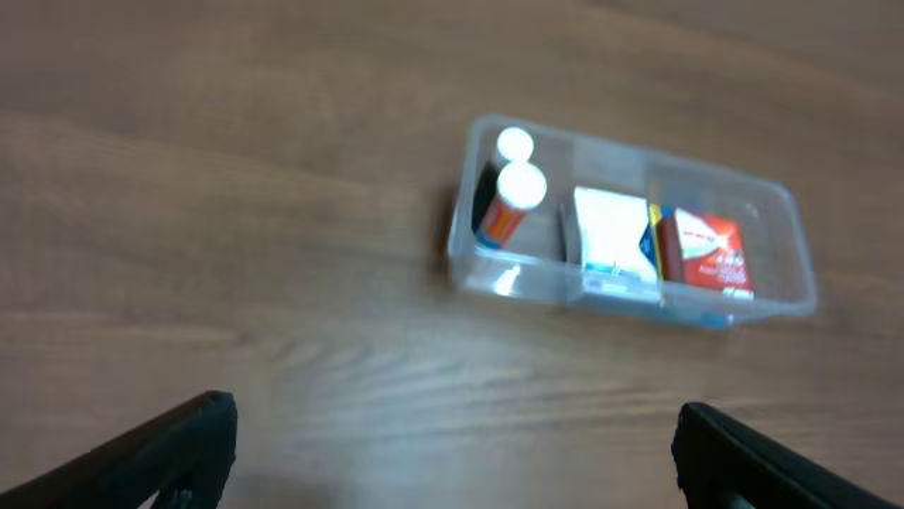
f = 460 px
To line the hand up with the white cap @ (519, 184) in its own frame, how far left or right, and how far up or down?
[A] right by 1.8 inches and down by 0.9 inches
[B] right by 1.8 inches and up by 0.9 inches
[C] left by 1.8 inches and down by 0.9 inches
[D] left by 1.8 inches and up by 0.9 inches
A
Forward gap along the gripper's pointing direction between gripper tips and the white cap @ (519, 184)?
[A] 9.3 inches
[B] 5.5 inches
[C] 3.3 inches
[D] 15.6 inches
A
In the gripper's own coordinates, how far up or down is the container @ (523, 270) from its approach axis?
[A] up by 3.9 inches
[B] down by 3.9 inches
B
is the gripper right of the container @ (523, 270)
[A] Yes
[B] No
B
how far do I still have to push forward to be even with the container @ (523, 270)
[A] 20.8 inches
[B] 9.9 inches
B
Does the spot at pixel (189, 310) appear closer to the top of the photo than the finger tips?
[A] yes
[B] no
A
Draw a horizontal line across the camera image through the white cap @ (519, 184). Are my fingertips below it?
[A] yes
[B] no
A
